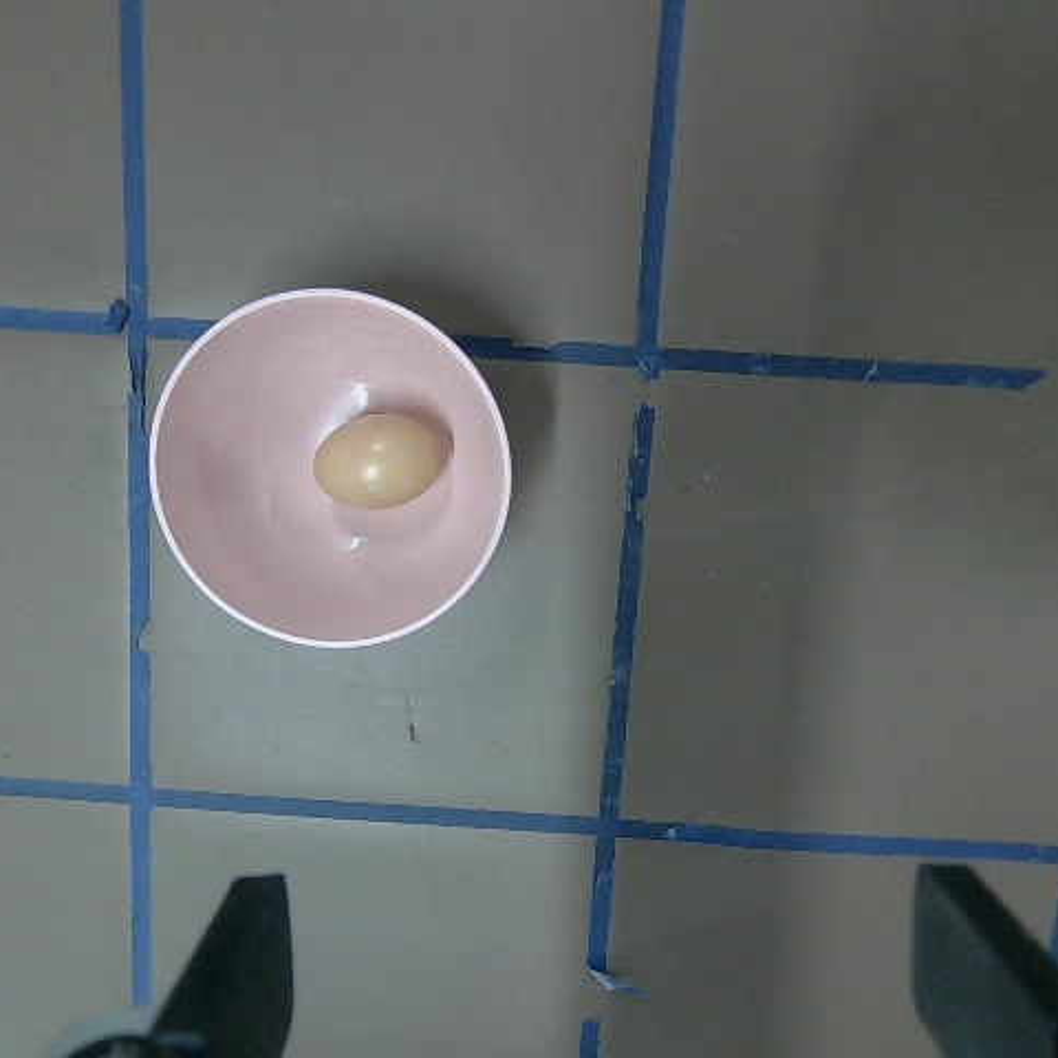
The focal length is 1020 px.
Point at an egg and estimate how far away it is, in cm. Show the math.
Position in the image: (380, 461)
Edges: (339, 501), (418, 422)
Apparent span = sqrt((418 - 339)^2 + (501 - 422)^2) = 112 px
Physical span ≈ 5.1 cm
Distance from the camera = focal length * physical span / apparent span = 1020 * 5.1 / 112 = 46.4 cm
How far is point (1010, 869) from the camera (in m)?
0.524
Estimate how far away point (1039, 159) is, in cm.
45.6
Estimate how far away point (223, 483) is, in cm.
46.9
